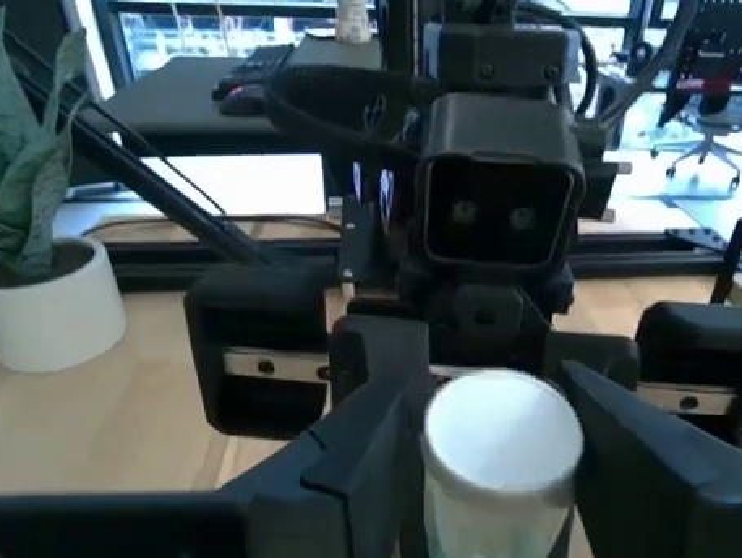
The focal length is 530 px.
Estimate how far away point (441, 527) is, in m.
0.089
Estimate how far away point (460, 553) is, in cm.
8.8
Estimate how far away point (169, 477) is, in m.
0.328
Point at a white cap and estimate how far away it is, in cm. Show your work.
Pixel: (503, 427)
Endpoints: (425, 433), (580, 433)
Size in the image = 580 - 425 = 155 px
Actual size ~ 2.6 cm
Depth = focal length * actual size / size in the image = 530 * 2.6 / 155 = 8.9 cm
